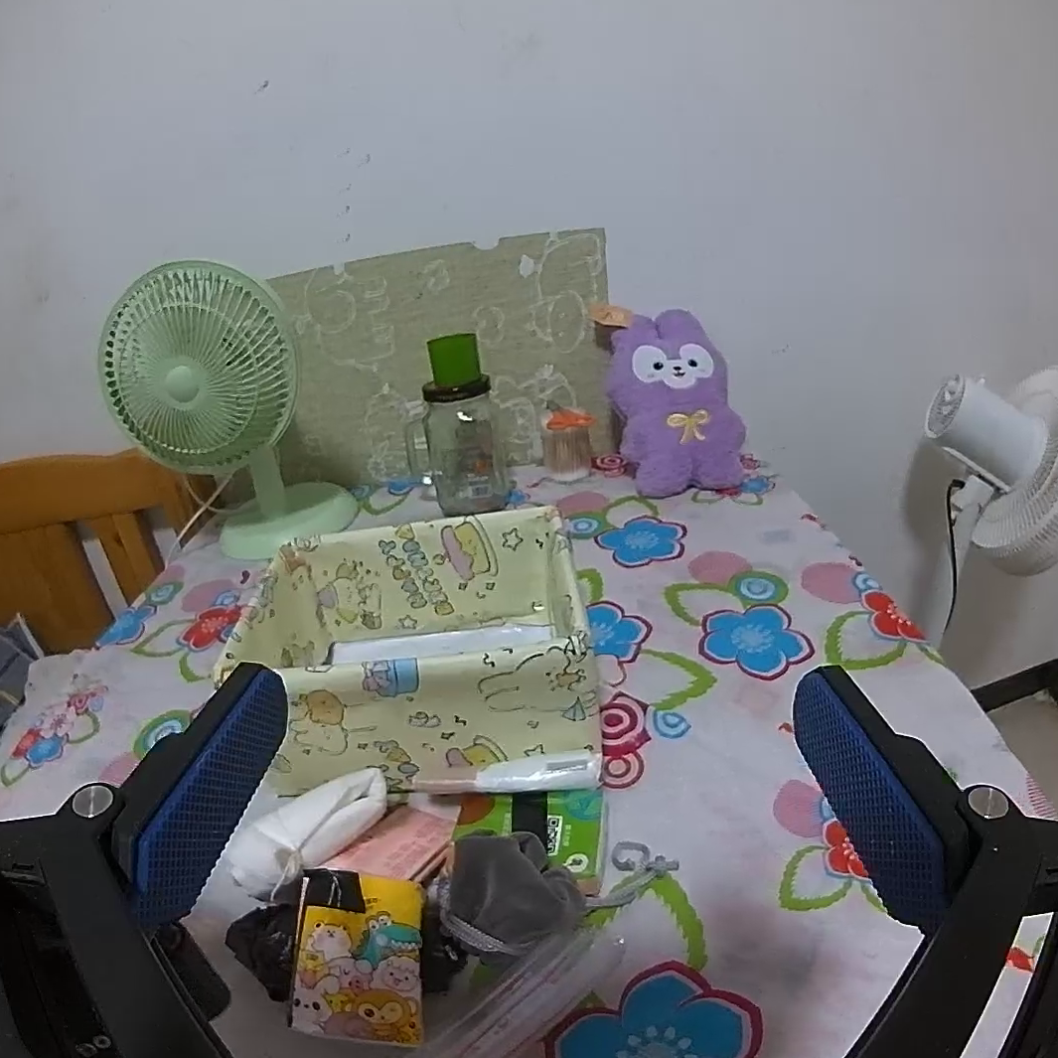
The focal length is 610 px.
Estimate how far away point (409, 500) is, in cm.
70.5
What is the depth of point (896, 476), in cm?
80.2
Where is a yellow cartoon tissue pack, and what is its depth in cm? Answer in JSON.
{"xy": [359, 928], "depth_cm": 18.3}
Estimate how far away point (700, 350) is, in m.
0.654
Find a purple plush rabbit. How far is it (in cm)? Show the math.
Pixel: (669, 372)
Edges: (623, 416), (726, 390)
Apparent size = √((726 − 623)² + (416 − 390)²) = 106 px
Actual size ≈ 11.7 cm
Distance = focal length × actual size / apparent size = 610 × 11.7 / 106 = 67.3 cm
